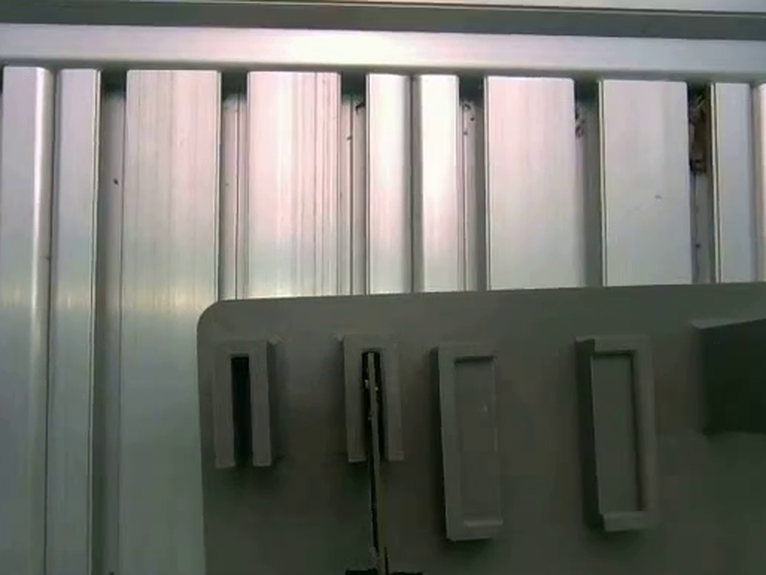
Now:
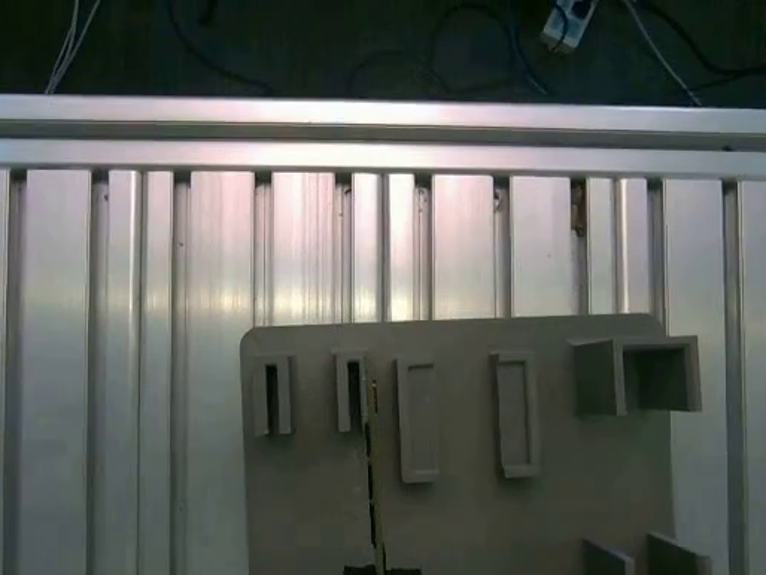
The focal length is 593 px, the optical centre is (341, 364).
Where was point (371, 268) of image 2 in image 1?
[395, 221]
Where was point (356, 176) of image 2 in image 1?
[373, 78]
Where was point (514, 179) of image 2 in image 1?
[606, 84]
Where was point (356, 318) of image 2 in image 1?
[373, 293]
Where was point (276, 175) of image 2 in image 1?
[254, 75]
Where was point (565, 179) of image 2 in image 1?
[680, 84]
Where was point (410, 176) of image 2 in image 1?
[452, 79]
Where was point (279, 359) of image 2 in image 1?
[253, 348]
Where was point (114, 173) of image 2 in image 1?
[11, 72]
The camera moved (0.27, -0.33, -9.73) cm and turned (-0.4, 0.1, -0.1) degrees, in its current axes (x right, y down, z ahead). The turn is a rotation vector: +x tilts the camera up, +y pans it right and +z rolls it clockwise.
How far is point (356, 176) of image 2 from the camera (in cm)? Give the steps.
Match in image 1: (373, 78)
Lens distortion: small
Corrected for the turn = (373, 78) rotated by (0.4, -0.1, 0.1) degrees = (373, 73)
Disparity in y = 73 - 176 = -103 px
Pixels from centre = 73 - 364 = -291 px
Depth = (focal length · move down - pixels from centre · move ahead) / disparity = (593 · (-0.33) - (-291) · (-9.73)) / (-103) = (-195.69 - 2831.43) / (-103) = -3027.12 / (-103) = 29.4 cm
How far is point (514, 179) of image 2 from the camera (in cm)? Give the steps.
Match in image 1: (606, 84)
Lens distortion: small
Corrected for the turn = (606, 84) rotated by (0.4, -0.1, 0.1) degrees = (606, 80)
Disparity in y = 80 - 179 = -99 px
Pixels from centre = 80 - 364 = -284 px
Depth = (focal length · move down - pixels from centre · move ahead) / disparity = (593 · (-0.33) - (-284) · (-9.73)) / (-99) = (-195.69 - 2763.32) / (-99) = -2959.01 / (-99) = 29.9 cm
